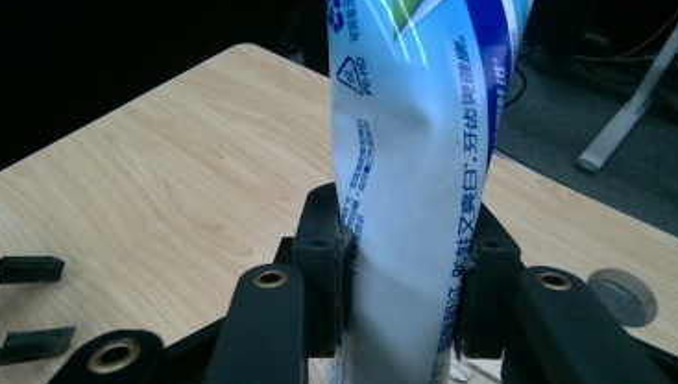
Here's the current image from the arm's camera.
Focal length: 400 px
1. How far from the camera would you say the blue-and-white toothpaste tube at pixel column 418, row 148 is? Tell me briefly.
Maybe 6.9 centimetres.
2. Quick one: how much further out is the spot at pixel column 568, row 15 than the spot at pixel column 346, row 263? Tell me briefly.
Looks like 115.7 centimetres.
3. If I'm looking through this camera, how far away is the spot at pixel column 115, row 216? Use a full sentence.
The spot at pixel column 115, row 216 sits about 38.5 centimetres away.
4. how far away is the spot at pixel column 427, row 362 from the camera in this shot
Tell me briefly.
Close to 8.0 centimetres.
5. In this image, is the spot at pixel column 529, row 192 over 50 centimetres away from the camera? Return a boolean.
False
